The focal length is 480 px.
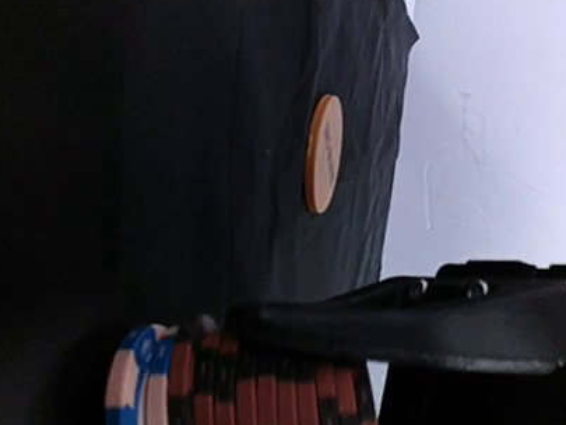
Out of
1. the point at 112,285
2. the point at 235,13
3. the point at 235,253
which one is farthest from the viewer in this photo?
the point at 235,253

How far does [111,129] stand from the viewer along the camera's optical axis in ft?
0.220

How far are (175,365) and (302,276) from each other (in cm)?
12.2

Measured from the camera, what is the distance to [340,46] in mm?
192

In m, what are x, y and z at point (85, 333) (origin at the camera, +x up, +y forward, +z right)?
(-0.018, 0.068, -0.031)

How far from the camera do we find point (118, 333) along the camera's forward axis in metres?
0.076

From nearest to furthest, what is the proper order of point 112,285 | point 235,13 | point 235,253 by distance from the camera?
point 112,285 → point 235,13 → point 235,253

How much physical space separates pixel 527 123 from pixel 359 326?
1.871 ft

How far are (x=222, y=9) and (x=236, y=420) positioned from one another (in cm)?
7.7

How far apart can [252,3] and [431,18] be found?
0.542 meters

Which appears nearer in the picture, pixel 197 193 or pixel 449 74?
pixel 197 193

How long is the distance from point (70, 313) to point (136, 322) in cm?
1.9

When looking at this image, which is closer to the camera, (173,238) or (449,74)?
(173,238)

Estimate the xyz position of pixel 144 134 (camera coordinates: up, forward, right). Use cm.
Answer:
(1.3, 7.6, -2.3)

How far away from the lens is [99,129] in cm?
6.5

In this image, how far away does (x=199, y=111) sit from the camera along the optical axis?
0.299 ft

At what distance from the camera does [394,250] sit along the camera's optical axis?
0.632 meters

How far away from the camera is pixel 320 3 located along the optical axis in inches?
6.03

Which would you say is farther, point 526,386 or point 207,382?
point 526,386

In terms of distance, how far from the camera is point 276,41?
0.123 metres

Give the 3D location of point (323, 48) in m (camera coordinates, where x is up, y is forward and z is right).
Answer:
(0.060, 0.166, 0.014)

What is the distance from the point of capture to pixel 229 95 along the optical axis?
102mm

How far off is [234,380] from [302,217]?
109mm
